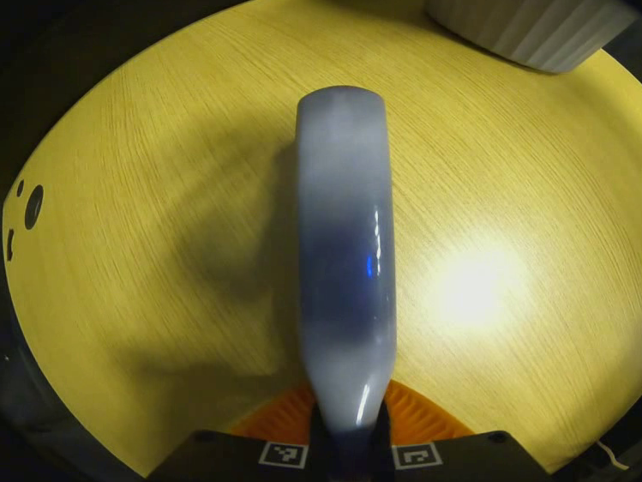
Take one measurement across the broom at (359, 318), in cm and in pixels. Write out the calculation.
True size: about 3.6 cm
Edge pixels: (298, 319), (396, 318)
Apparent size = sqrt((396 - 298)^2 + (319 - 318)^2) = 98 px
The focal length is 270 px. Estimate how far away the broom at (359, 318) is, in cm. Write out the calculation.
Distance = focal length * true size / apparent size = 270 * 3.6 / 98 = 9.9 cm
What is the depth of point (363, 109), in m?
0.098
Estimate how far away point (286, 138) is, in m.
0.140
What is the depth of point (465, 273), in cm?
13.8
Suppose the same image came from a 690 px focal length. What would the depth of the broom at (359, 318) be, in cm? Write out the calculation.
Distance = focal length * true size / apparent size = 690 * 3.6 / 98 = 25.3 cm
